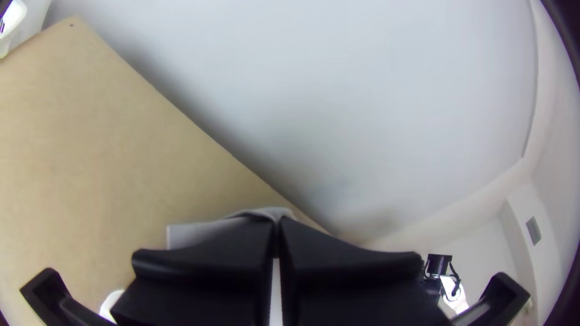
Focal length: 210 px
Does the camera see the surface at (245, 50) from a shorter distance than the surface at (359, 230)? Reply YES or NO. Answer: YES
Please give distance of the surface at (280, 13) from the surface at (394, 274). Round it. Tell me briefly. Answer: About 45 cm, straight-line.
Estimate the true distance between the surface at (245, 50) and the surface at (359, 230). Round it. Tell me briefly. Answer: Somewhere around 97 cm.
